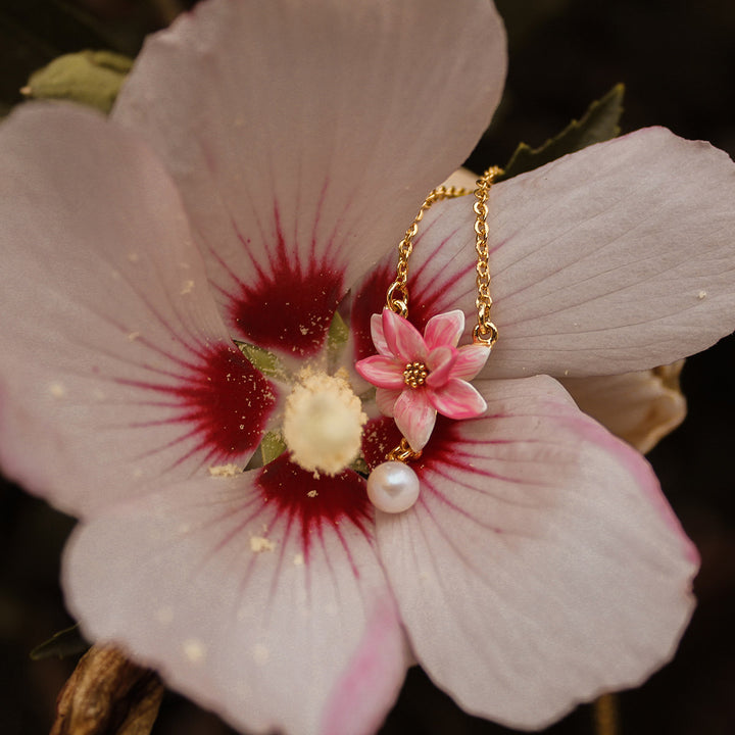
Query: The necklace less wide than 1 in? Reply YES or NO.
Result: YES
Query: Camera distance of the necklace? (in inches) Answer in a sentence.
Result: It's 6 in away.
